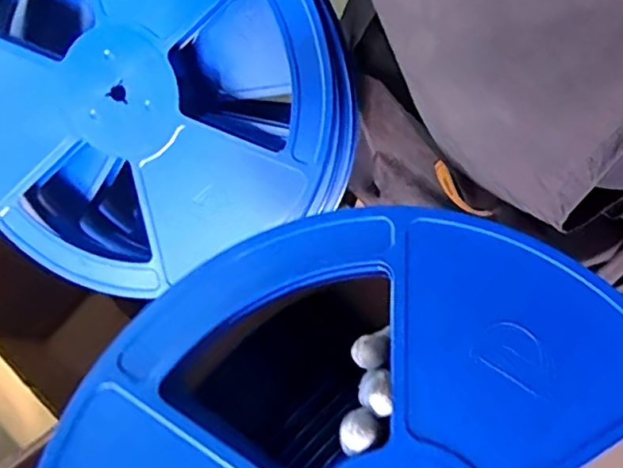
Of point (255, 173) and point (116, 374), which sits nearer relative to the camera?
point (116, 374)

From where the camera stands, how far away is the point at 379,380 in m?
0.296

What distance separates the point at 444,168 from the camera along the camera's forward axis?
0.430 m

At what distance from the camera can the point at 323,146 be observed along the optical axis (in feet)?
1.437

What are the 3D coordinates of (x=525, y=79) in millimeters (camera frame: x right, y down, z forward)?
(90, -65, 239)

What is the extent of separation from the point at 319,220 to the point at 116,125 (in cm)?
22.8

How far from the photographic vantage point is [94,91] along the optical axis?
46.7cm

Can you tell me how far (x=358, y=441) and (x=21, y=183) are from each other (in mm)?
362

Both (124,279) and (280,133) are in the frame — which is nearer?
(280,133)

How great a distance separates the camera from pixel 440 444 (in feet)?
0.936

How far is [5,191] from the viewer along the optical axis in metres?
0.506

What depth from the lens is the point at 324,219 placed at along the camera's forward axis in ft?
1.046

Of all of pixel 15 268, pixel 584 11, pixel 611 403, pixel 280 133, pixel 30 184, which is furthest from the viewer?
pixel 15 268

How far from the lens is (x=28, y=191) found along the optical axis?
51.8 centimetres

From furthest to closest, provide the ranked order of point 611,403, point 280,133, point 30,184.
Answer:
point 30,184 > point 280,133 > point 611,403

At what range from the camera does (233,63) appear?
454 mm

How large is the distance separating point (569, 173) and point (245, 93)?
28.7 centimetres

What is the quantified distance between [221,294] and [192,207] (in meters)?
0.174

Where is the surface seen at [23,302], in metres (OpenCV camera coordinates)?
(-0.445, 0.101, 1.007)

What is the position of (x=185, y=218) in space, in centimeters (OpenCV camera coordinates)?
(-9.6, -1.4, 47.9)

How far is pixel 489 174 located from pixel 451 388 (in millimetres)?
105

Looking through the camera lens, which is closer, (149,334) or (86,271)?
(149,334)

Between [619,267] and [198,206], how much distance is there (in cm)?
32.4
